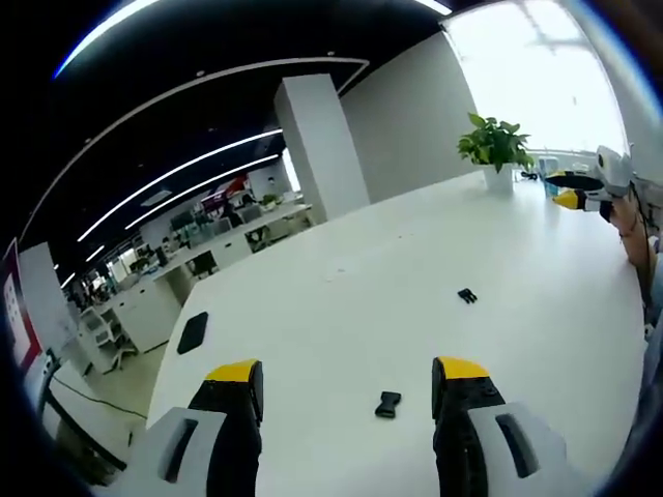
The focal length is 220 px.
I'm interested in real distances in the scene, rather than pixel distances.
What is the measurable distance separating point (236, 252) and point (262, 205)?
2.550 m

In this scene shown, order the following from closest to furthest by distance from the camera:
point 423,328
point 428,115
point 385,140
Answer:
1. point 423,328
2. point 428,115
3. point 385,140

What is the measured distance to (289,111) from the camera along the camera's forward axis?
7.222 feet

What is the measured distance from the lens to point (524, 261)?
0.294m

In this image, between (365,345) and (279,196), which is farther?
(279,196)

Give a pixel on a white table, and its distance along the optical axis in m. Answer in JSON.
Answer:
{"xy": [342, 300], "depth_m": 0.386}

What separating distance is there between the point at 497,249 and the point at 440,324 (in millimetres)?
243

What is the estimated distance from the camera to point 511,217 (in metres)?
0.475

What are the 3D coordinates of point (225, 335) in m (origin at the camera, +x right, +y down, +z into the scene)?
(-0.235, 0.150, 0.383)

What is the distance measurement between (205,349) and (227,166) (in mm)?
4645

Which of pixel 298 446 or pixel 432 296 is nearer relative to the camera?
pixel 298 446

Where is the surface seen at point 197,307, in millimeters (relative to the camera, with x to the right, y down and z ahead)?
(-453, 141, 574)

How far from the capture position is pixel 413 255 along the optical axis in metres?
0.461

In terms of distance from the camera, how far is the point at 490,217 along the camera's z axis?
516mm

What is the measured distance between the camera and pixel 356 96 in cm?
273.4

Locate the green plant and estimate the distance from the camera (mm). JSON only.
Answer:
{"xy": [500, 179], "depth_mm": 711}

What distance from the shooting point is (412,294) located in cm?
33.5

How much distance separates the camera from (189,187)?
362.0 centimetres

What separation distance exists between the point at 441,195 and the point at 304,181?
2206 mm
